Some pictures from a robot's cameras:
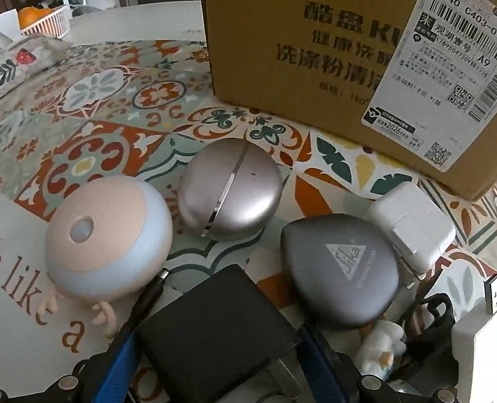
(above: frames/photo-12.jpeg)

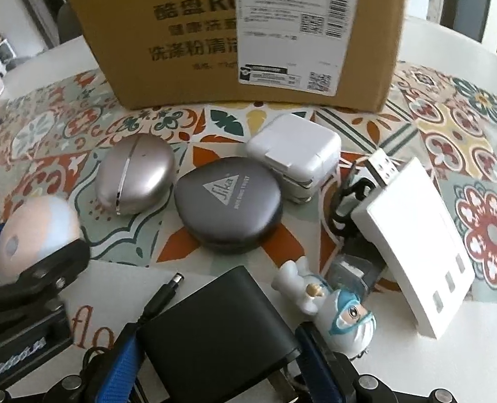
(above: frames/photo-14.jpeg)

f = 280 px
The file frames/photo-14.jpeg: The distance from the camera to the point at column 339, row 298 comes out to 0.106 metres.
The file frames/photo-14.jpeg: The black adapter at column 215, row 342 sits 0.089 metres from the camera.
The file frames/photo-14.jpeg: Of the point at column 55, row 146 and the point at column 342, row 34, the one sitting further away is the point at column 55, row 146.
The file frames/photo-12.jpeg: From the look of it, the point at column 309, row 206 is 0.164 metres from the camera.
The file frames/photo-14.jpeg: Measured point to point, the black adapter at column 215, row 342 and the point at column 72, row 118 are 0.301 metres apart.
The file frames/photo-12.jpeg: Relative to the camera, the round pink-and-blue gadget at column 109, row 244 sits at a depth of 0.109 metres.
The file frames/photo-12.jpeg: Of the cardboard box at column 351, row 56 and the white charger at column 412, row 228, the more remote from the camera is the cardboard box.
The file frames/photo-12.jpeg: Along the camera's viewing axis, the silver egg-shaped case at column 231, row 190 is 0.133 metres out.
